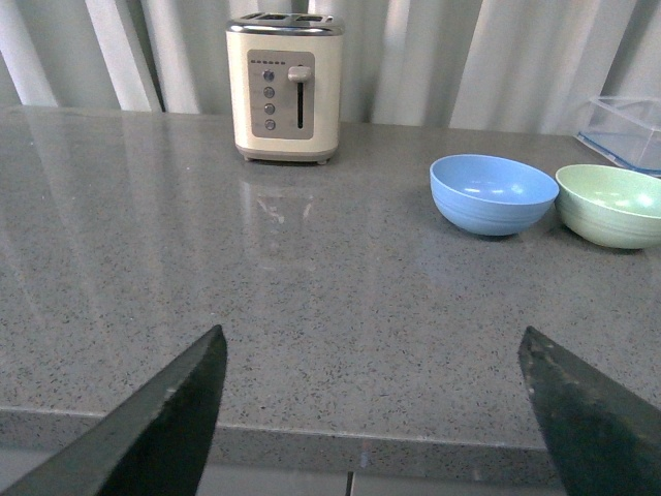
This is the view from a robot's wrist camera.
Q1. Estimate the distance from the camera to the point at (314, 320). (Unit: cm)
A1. 32.0 centimeters

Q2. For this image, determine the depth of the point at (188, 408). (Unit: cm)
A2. 7.8 centimeters

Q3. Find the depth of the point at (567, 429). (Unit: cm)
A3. 8.3 centimeters

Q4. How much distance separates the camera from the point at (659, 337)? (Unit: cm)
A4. 31.8 centimeters

